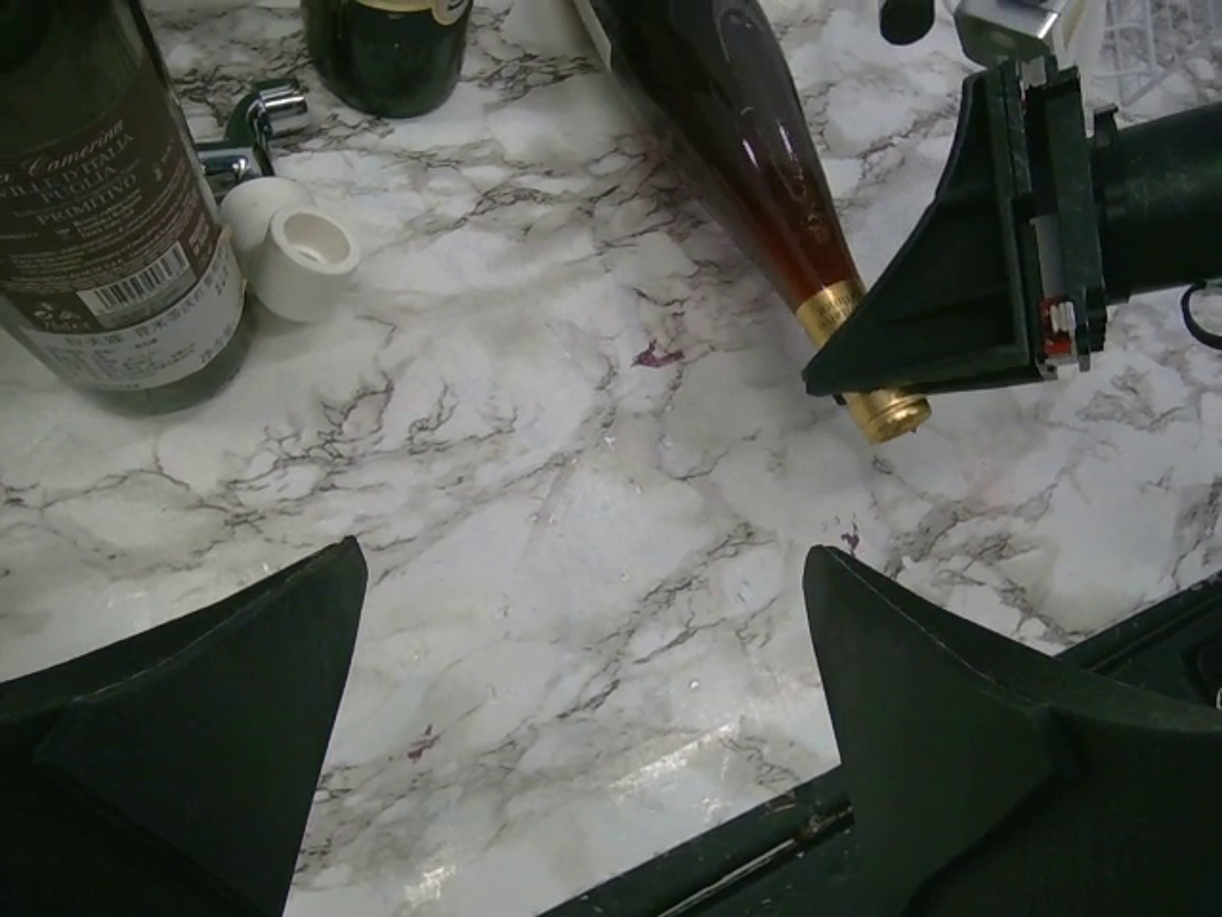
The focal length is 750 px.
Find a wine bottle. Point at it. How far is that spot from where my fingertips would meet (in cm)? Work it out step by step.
Where the fingertips would meet: pixel (583, 563), depth ≈ 14.9 cm
Wine bottle: pixel (388, 56), depth ≈ 32.2 cm
Forward = object depth − fingertip depth = 32.2 − 14.9 = 17.3 cm
Right of the fingertips ≈ -9.3 cm
Down from the fingertips ≈ -19.7 cm
Distance = √(forward² + right² + down²) = √(17.3² + (-9.3)² + (-19.7)²) = 27.8 cm
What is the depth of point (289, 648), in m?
0.114
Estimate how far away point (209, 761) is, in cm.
9.2
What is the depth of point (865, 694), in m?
0.116
